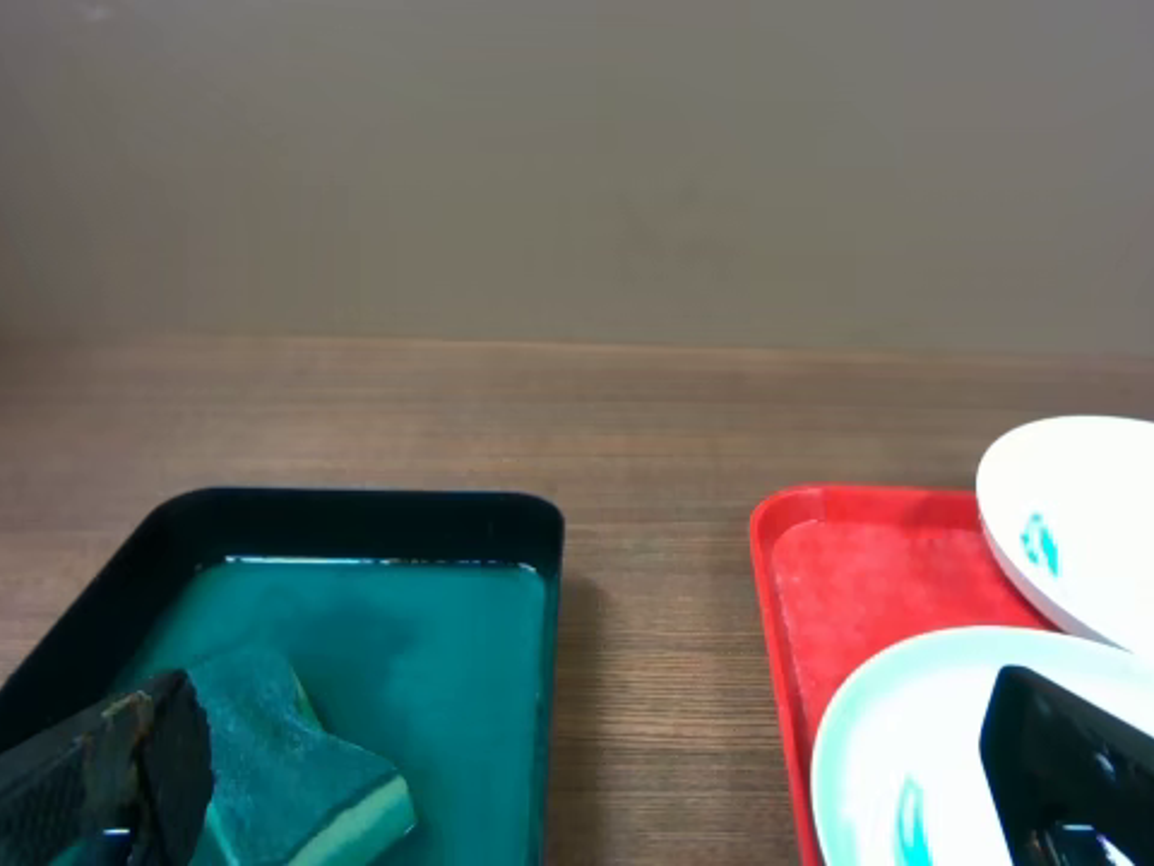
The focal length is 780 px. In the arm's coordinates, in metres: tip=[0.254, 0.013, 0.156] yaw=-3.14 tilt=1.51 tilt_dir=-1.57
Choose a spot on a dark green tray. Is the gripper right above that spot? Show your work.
Dark green tray: at (395, 585)
Spot straight below the gripper: below the image
Error right in the image ≈ -0.091 m
Error up in the image ≈ 0.213 m
Image right, in the arm's axes = (cos(yaw), sin(yaw)) = (cos(-3.14), sin(-3.14)) = (-1.000, -0.002)
Image up, in the arm's axes = (-sin(yaw), cos(yaw)) = (0.002, -1.000)
Move = error right × image right + error up × image up = -0.091 × (-1.000, -0.002) + 0.213 × (0.002, -1.000) = (0.091, -0.213) m
New position = tip + move = (0.254, 0.013) + (0.091, -0.213) = (0.345, -0.200) m
Length of the move = √(0.091² + (-0.213)²) = 0.232 m
Lined up (within 0.02 m)? 0.232 ≥ 0.02, so no
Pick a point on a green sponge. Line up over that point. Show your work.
Green sponge: at (311, 807)
Spot straight below the gripper: below the image
Error right in the image ≈ -0.083 m
Error up in the image ≈ 0.081 m
Image right, in the arm's axes = (cos(yaw), sin(yaw)) = (cos(-3.14), sin(-3.14)) = (-1.000, -0.002)
Image up, in the arm's axes = (-sin(yaw), cos(yaw)) = (0.002, -1.000)
Move = error right × image right + error up × image up = -0.083 × (-1.000, -0.002) + 0.081 × (0.002, -1.000) = (0.083, -0.081) m
New position = tip + move = (0.254, 0.013) + (0.083, -0.081) = (0.337, -0.068) m
Length of the move = √(0.083² + (-0.081)²) = 0.116 m
Already lined up (within 0.02 m)? 0.116 ≥ 0.02, so no
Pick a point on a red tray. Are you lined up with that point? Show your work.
Red tray: at (871, 556)
Spot straight below the gripper: below the image
Error right in the image ≈ 0.138 m
Error up in the image ≈ 0.240 m
Image right, in the arm's axes = (cos(yaw), sin(yaw)) = (cos(-3.14), sin(-3.14)) = (-1.000, -0.002)
Image up, in the arm's axes = (-sin(yaw), cos(yaw)) = (0.002, -1.000)
Move = error right × image right + error up × image up = 0.138 × (-1.000, -0.002) + 0.240 × (0.002, -1.000) = (-0.138, -0.240) m
New position = tip + move = (0.254, 0.013) + (-0.138, -0.240) = (0.116, -0.227) m
Length of the move = √((-0.138)² + (-0.240)²) = 0.277 m
Lined up (within 0.02 m)? 0.277 ≥ 0.02, so no
